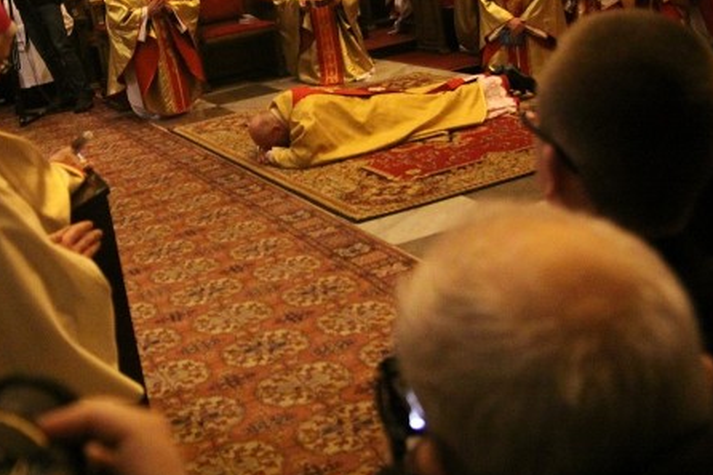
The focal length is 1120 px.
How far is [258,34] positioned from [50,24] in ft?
6.51

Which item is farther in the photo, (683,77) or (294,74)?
(294,74)

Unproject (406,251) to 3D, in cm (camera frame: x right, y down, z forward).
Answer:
(23, 6, 514)

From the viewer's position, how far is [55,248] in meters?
2.14

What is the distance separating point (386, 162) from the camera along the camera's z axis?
6.80 metres

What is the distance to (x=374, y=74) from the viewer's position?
33.9 feet

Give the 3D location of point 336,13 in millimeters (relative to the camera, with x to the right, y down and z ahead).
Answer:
(-181, -2043, 10185)

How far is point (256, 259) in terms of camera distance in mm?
5331

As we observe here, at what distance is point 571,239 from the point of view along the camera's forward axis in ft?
2.87

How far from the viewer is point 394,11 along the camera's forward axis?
12347 mm

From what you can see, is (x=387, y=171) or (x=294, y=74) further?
(x=294, y=74)

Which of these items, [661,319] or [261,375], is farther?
[261,375]

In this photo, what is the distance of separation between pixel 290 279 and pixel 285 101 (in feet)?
7.66

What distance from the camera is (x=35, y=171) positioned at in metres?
2.51

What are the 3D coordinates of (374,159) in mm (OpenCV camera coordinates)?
(111, -482, 6913)

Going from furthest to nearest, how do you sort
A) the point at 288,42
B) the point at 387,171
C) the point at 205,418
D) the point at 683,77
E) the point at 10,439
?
the point at 288,42 > the point at 387,171 > the point at 205,418 > the point at 683,77 > the point at 10,439

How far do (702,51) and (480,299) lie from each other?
703mm

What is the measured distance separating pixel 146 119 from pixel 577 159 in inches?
341

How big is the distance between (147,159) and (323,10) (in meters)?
2.88

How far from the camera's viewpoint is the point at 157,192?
691 centimetres

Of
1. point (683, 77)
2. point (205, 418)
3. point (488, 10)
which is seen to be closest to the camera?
point (683, 77)

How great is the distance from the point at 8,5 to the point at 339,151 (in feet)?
15.8

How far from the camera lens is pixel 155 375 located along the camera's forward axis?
4158mm
